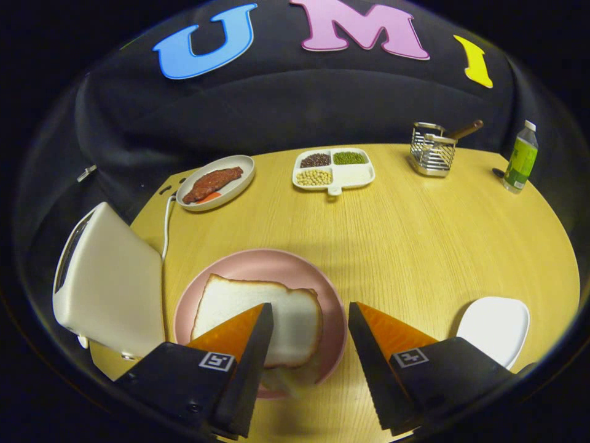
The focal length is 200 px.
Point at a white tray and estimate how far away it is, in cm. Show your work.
Location: (353, 176)
Edges: (292, 174), (374, 169)
Size in pixels = √((374 − 292)² + (174 − 169)²) = 82 px
Actual size ≈ 16.1 cm
Distance = focal length × actual size / size in pixels = 200 × 16.1 / 82 = 39.3 cm
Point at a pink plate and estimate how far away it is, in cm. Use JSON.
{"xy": [271, 265], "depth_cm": 24.3}
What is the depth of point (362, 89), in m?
0.376
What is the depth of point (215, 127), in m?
0.471
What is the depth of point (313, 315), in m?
0.177
